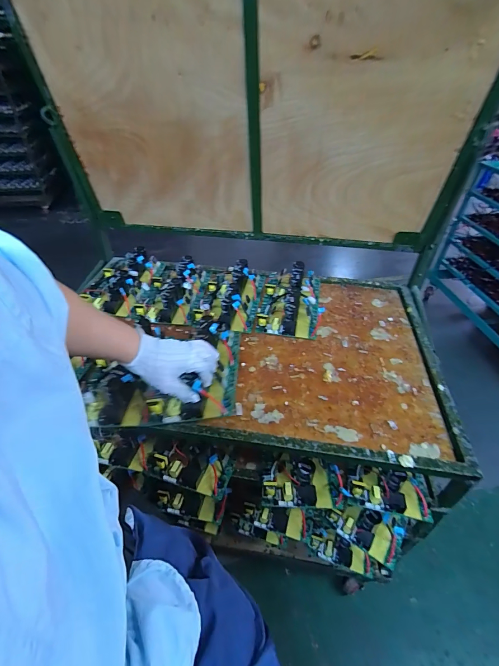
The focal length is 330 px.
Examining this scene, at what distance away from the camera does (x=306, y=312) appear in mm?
794

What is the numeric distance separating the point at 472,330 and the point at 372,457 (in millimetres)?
1580

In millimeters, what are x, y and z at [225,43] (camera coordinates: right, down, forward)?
(-40, -486, 551)

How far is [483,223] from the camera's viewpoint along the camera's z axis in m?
1.566

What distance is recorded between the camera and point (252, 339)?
0.735m

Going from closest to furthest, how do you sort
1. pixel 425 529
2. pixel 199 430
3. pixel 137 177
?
pixel 199 430 → pixel 425 529 → pixel 137 177

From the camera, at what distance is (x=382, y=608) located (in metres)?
0.850

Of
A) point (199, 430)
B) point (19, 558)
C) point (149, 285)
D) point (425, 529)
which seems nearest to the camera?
point (19, 558)

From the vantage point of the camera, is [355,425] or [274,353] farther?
[274,353]

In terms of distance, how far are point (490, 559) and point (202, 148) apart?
4.221 feet

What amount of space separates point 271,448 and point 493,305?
4.938ft

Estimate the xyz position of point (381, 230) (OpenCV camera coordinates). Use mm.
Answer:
(319, -247, 789)

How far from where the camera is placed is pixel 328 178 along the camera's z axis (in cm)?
72.1

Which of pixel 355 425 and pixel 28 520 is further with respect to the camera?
pixel 355 425

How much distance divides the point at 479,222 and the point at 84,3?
1734mm

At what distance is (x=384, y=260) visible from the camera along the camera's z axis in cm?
216.3

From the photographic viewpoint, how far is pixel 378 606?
855mm

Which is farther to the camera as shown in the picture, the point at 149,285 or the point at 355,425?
the point at 149,285

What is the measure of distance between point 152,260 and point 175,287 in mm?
172

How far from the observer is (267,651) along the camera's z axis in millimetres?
318

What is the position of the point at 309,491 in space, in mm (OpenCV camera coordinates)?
(104, 276, 569)

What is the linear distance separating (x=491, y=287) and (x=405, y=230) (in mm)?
1042

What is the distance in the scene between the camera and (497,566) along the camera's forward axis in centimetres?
89.4
